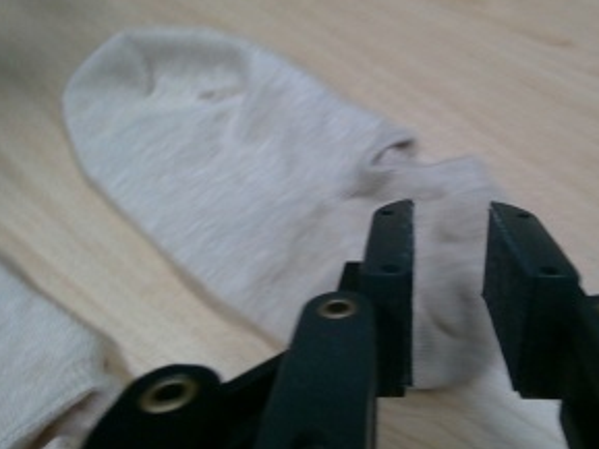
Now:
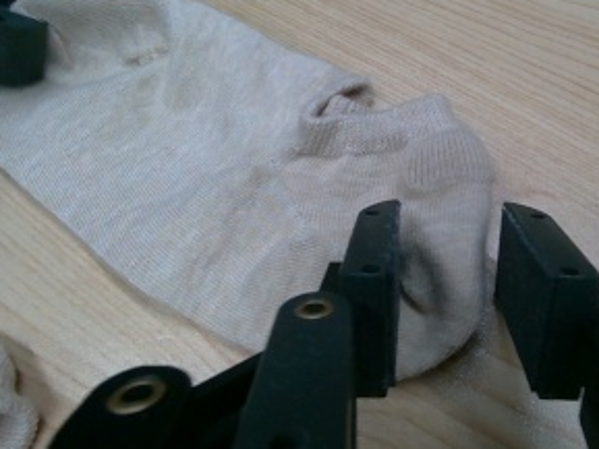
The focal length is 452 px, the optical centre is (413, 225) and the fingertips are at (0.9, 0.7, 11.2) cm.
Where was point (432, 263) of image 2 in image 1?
[466, 297]
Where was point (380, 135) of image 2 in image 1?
[426, 186]
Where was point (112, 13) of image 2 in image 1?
[197, 54]
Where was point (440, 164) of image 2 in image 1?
[475, 216]
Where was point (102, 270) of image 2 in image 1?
[178, 276]
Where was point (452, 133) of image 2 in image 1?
[485, 190]
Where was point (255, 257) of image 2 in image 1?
[314, 277]
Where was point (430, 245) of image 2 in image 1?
[465, 282]
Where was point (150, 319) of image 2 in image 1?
[219, 323]
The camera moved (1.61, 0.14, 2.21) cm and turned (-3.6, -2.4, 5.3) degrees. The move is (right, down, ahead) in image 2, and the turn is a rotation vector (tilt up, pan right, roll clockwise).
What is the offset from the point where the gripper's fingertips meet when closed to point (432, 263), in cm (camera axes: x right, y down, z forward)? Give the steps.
In image 1: (466, 297)
Lens distortion: small
Corrected for the turn = (466, 297) rotated by (3.6, 2.4, -5.3) degrees = (490, 262)
Shift in x = 490 - 432 = 58 px
Pixels from centre = 490 - 413 = 77 px
Depth = (focal length × move right - pixels from centre × move ahead) / shift = (452 × 1.61 - 77 × 2.21) / 58 = (727.72 - 170.17) / 58 = 557.55 / 58 = 9.6 cm
Right of the camera = (x - centre x) × depth / focal length = (432 - 413) × 9.6 / 452 = 0.4 cm
Down from the camera = (y - centre y) × depth / focal length = (263 - 225) × 9.6 / 452 = 0.8 cm
Offset = (right, down, depth) - fingertips = (0.4, 0.8, 9.6) - (0.9, 0.7, 11.2) = (-0.5, 0.1, -1.6) cm
Would closing now pinch that exact spot? yes
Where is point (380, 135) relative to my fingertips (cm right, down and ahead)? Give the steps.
In image 1: (426, 186)
Lens distortion: small
Corrected for the turn = (426, 186) rotated by (3.6, 2.4, -5.3) degrees = (440, 155)
Shift in x = 440 - 380 = 60 px
Pixels from centre = 440 - 413 = 27 px
Depth = (focal length × move right - pixels from centre × move ahead) / shift = (452 × 1.61 - 27 × 2.21) / 60 = (727.72 - 59.67) / 60 = 668.05 / 60 = 11.1 cm
Right of the camera = (x - centre x) × depth / focal length = (380 - 413) × 11.1 / 452 = -0.8 cm
Down from the camera = (y - centre y) × depth / focal length = (135 - 225) × 11.1 / 452 = -2.2 cm
Offset = (right, down, depth) - fingertips = (-0.8, -2.2, 11.1) - (0.9, 0.7, 11.2) = (-1.7, -2.9, -0.1) cm
Would closing now pinch that exact spot? no
